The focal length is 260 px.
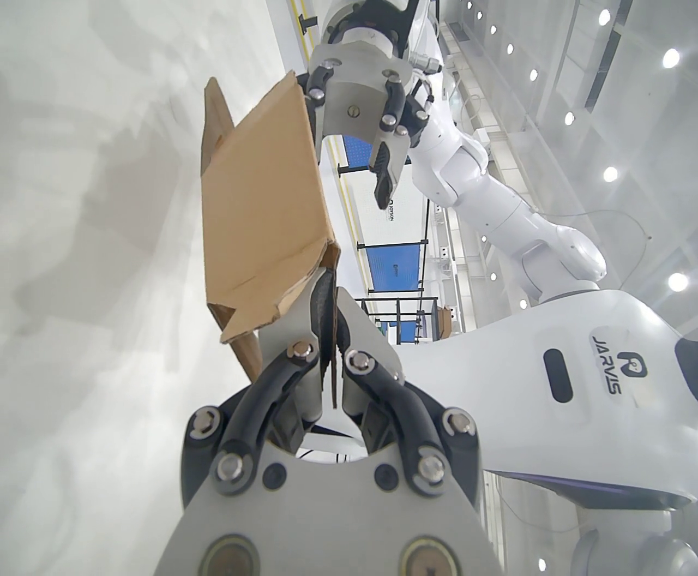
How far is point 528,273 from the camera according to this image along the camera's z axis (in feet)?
1.574

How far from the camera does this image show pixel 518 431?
333mm

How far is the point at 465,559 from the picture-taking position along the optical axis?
4.5 centimetres

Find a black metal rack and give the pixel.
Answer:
[400,319]

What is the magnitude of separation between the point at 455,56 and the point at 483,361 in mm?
7614

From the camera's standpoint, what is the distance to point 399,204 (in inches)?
136.09

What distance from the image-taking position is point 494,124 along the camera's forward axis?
5.143 m

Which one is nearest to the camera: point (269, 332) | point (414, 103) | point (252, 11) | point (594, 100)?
point (269, 332)

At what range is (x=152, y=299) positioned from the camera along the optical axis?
0.682 feet

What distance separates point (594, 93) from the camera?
3.243m

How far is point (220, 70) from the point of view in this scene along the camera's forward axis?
288 mm

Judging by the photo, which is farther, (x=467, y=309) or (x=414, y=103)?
(x=467, y=309)

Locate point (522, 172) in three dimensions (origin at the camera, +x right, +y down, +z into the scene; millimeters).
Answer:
(3536, -2255, 4720)

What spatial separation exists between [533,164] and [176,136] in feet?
20.207

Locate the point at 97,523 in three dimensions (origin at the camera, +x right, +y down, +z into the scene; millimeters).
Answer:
(-153, 150, 149)

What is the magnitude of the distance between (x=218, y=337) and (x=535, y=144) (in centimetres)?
626.4

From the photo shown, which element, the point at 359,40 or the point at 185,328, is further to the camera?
the point at 185,328

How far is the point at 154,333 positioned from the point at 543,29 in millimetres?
6525
